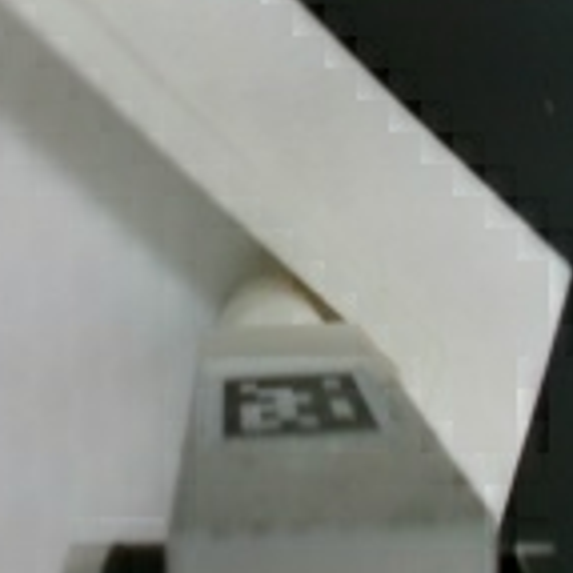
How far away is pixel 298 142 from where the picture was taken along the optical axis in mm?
122

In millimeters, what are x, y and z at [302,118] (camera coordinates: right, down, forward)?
(3, -18, 121)

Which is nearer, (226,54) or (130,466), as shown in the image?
(226,54)

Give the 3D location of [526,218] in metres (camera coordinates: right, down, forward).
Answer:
(0.059, -0.009, 0.158)

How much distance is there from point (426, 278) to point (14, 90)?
0.307 feet

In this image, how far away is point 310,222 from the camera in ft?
0.40

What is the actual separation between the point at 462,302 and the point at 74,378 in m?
0.09

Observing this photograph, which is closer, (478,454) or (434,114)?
(478,454)

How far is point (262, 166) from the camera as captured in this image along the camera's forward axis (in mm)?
121

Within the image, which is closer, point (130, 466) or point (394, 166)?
point (394, 166)

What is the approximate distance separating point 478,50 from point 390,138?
4.3 cm

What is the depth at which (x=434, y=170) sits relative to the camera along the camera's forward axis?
12.5 centimetres

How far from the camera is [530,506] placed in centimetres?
16.3

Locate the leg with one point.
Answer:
[310, 474]

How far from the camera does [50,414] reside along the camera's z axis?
147mm

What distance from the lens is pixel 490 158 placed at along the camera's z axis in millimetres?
156

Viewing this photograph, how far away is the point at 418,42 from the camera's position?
0.15 meters

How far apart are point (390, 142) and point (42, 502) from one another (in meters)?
0.09
